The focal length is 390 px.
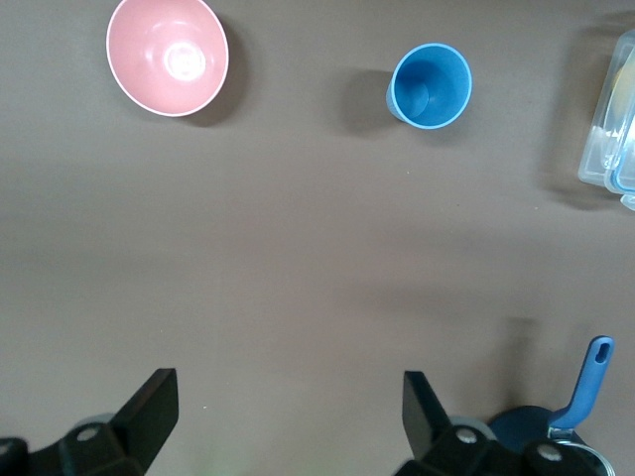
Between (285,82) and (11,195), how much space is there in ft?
1.33

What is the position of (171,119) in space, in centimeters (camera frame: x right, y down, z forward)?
(-19.5, -15.8, 50.1)

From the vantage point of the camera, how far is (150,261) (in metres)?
0.55

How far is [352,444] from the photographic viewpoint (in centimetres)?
63.4

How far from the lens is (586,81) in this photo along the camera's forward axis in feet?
1.64

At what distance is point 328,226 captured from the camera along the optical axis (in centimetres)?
54.0

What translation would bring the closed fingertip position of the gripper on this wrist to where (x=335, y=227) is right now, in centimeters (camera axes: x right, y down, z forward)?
(3.3, -7.7, 37.7)

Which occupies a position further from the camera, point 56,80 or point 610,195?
point 610,195

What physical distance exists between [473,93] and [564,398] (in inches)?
19.88

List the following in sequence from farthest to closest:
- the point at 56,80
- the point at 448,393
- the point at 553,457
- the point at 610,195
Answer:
the point at 448,393
the point at 610,195
the point at 56,80
the point at 553,457

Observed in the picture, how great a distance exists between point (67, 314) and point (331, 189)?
433 millimetres

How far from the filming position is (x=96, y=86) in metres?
0.49

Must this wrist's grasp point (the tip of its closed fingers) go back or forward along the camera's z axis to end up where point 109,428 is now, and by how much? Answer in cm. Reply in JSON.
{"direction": "back", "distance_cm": 5.4}

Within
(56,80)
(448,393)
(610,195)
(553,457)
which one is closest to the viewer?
(553,457)

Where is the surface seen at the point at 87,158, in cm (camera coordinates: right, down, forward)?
(-31.2, -10.9, 51.1)

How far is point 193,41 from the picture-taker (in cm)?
46.8

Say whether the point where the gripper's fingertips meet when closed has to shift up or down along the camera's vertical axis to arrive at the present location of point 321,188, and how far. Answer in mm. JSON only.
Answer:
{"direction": "up", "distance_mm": 129}

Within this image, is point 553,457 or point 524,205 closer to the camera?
point 553,457

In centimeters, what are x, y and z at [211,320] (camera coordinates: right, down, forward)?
(-16.1, 12.1, 57.2)

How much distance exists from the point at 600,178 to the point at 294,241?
42.1 cm

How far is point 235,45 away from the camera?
0.48 metres

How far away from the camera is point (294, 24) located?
1.562 feet

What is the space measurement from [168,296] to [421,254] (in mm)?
374

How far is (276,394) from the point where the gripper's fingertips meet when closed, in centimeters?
48.3

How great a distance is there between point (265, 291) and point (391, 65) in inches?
13.83

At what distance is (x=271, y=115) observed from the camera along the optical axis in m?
0.50

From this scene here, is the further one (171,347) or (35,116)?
(171,347)
